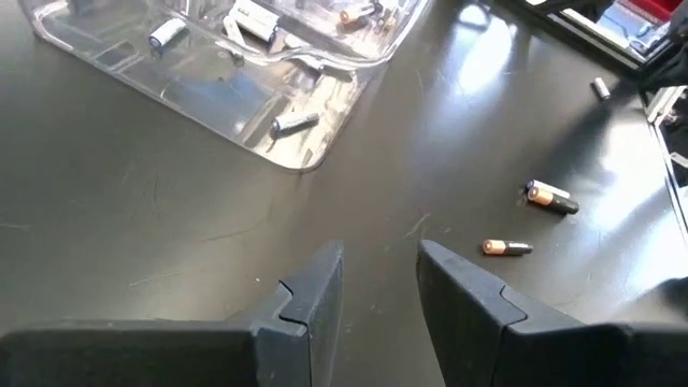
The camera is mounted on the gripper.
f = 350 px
Seen from the camera, does reaching the dark copper-ended battery at 541,197 from its left put the hand between the silvery-white battery at 173,26 and the dark copper-ended battery at 541,197? Answer in JSON. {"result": "yes"}
Nudge the silvery-white battery at 173,26 a little rightward in the picture: are the dark copper-ended battery at 541,197 and the silvery-white battery at 173,26 then further apart or closer together? Answer in JSON. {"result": "closer together"}
